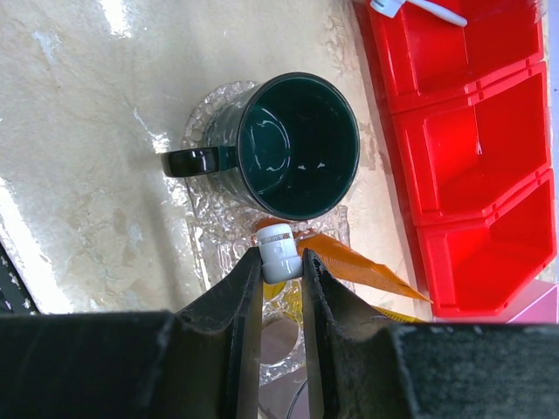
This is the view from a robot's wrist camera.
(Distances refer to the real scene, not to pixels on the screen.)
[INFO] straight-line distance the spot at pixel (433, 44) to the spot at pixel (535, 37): 9.7 cm
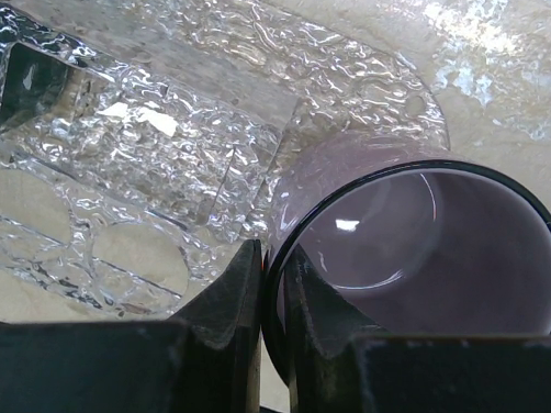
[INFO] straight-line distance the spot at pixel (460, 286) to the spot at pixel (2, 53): 17.6 cm
